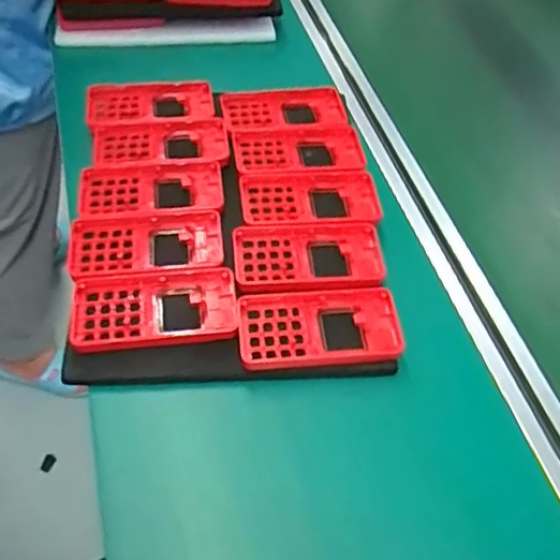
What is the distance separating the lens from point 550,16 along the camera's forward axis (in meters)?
1.062

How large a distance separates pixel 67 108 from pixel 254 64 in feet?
0.934

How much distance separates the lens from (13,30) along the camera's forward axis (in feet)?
2.603

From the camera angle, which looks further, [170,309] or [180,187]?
[180,187]

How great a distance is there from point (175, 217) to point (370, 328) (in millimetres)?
197

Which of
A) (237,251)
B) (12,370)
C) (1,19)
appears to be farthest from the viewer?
(12,370)

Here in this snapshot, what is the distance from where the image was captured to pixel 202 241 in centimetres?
57.3

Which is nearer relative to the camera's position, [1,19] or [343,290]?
[343,290]

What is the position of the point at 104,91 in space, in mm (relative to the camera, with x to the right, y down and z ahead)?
(-179, -193, 681)

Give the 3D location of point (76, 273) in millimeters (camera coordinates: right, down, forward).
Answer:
(-163, -6, 536)

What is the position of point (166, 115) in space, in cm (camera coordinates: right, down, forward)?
(-11.7, -17.0, 68.5)

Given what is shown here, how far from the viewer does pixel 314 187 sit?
62.5 cm

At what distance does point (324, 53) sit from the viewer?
83.0cm

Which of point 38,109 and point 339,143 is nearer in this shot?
point 339,143

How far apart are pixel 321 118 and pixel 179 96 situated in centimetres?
15.2

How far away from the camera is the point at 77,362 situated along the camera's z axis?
1.599 ft

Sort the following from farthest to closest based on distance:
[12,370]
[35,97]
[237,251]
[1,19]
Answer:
[12,370] → [35,97] → [1,19] → [237,251]

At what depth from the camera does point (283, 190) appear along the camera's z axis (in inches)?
24.36

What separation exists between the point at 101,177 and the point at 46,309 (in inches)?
30.65

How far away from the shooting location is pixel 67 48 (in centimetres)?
80.1

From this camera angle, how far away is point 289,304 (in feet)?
1.730

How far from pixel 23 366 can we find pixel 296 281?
0.992m

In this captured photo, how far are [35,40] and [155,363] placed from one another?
1.736ft
